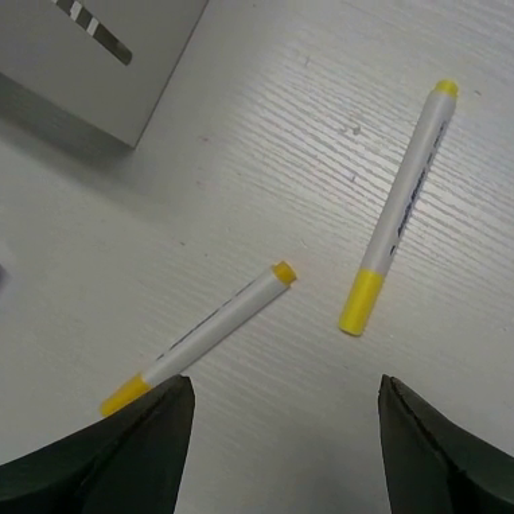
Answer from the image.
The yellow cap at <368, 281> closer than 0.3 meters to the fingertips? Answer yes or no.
yes

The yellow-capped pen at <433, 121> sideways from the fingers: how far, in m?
About 0.063 meters right, I think.

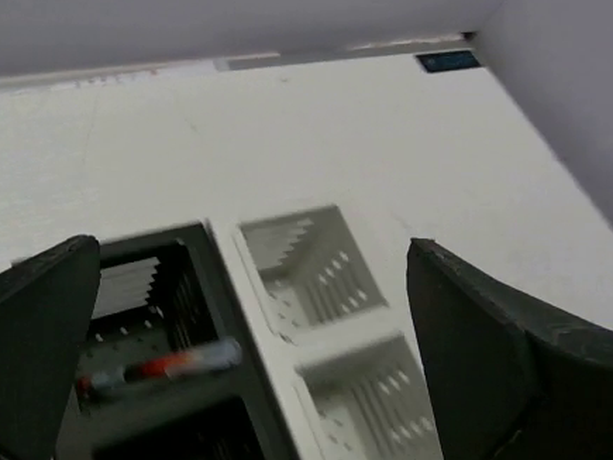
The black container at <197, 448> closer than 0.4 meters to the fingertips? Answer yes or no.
yes

